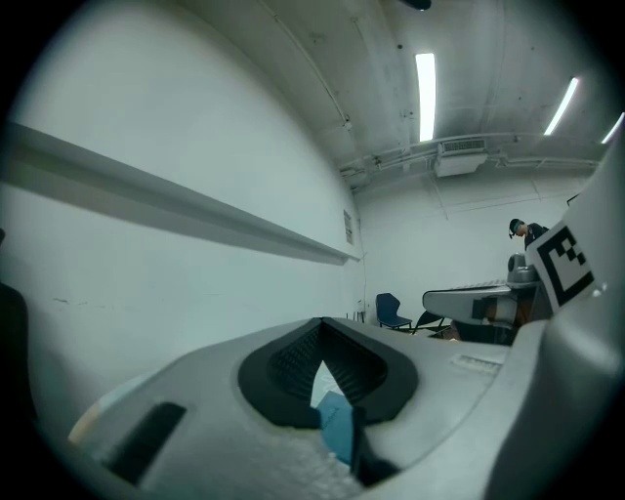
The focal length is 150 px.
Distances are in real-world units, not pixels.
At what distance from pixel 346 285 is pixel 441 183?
2.74 meters

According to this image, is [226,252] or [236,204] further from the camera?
[226,252]

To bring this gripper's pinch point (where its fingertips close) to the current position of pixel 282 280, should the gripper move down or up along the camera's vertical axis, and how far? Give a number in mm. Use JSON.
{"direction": "down", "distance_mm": 203}

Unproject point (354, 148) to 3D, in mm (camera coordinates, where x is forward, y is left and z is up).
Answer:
(1987, -625, 1548)

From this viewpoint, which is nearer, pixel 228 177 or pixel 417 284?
pixel 228 177

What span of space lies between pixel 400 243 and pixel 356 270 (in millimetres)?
964

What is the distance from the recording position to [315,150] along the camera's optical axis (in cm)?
170.6

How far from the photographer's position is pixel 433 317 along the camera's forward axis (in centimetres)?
109.2

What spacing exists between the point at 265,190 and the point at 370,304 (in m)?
2.57

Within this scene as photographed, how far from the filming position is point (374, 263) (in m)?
2.68

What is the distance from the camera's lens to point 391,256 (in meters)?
2.56

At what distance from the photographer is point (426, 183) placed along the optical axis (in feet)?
7.80

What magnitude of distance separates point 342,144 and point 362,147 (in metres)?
0.47

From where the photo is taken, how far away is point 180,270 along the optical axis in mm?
548

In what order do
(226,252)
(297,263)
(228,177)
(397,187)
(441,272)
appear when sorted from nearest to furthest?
(228,177), (226,252), (297,263), (441,272), (397,187)

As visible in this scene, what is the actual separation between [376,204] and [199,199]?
2.99 m

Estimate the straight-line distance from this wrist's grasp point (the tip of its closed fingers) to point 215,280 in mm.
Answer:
805

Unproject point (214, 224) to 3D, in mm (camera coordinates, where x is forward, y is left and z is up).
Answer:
(736, 568, 139)

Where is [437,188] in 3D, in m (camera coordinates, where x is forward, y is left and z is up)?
(2.262, -2.378, 1.162)

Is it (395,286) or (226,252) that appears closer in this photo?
(226,252)

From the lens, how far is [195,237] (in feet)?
2.09

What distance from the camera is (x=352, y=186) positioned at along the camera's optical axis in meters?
2.92

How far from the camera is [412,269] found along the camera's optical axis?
2334 millimetres

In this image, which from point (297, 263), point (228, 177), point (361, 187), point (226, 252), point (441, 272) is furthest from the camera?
point (361, 187)

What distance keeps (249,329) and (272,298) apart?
0.28 metres

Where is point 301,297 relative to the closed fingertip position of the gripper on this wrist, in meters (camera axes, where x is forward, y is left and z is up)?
(1.195, 0.130, -0.394)

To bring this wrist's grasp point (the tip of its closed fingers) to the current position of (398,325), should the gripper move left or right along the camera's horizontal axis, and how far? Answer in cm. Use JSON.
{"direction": "right", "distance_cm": 110.3}
